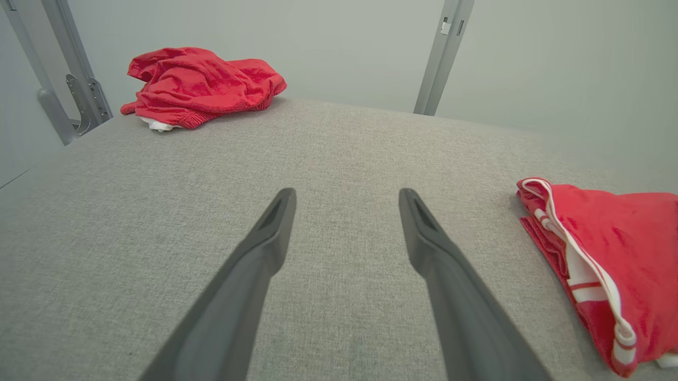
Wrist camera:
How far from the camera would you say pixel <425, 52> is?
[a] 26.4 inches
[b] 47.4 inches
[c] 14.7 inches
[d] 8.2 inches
a

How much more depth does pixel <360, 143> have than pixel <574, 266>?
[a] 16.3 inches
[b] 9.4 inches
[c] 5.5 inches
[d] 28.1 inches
c

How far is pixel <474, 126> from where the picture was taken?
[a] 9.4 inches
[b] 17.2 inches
b

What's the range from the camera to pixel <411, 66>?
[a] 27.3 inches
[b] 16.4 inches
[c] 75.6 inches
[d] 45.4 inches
a

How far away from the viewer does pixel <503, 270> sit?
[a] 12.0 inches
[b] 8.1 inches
b

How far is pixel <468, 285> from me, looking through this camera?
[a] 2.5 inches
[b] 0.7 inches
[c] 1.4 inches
a

